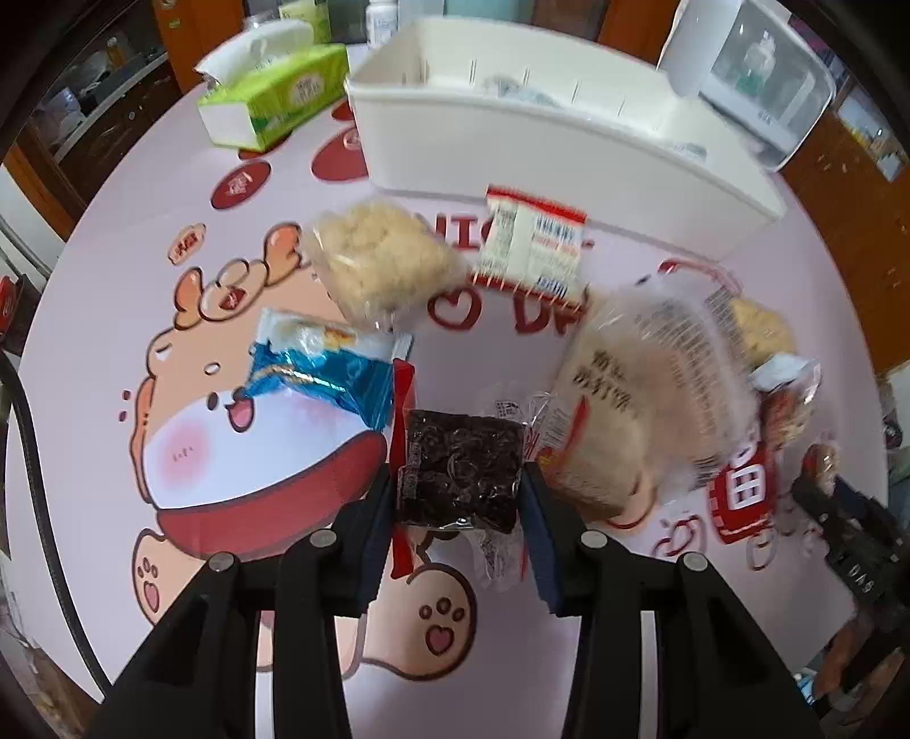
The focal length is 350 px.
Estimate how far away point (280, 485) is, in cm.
15.3
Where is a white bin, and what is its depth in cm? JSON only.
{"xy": [608, 155], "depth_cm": 15.6}
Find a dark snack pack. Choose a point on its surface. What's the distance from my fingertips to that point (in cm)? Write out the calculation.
Where the fingertips would meet: pixel (451, 476), depth ≈ 13.1 cm
Dark snack pack: pixel (459, 476), depth ≈ 11.1 cm
Ahead = object depth - fingertip depth = 11.1 - 13.1 = -2.0 cm
Right of the fingertips ≈ 0.3 cm
Down from the fingertips ≈ -0.5 cm
Distance = √(ahead² + right² + down²) = √((-2.0)² + 0.3² + (-0.5)²) = 2.1 cm
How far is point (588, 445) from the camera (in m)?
0.156
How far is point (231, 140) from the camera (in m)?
0.224
